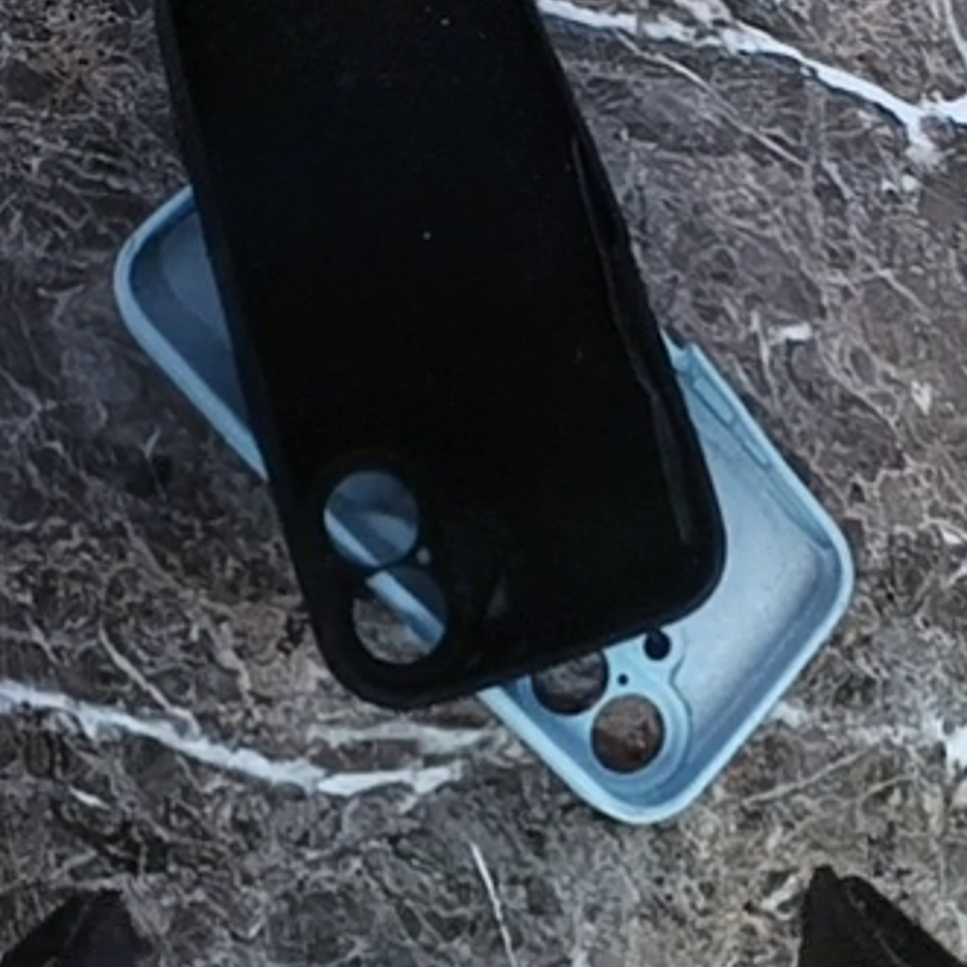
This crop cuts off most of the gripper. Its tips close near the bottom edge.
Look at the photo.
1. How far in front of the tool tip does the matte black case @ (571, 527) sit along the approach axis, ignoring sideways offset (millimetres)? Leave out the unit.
91
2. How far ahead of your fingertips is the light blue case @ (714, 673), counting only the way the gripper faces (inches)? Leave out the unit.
3.7
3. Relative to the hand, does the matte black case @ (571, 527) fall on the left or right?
right
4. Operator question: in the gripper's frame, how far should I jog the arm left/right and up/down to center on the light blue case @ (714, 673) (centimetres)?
right 5.1; down 3.9
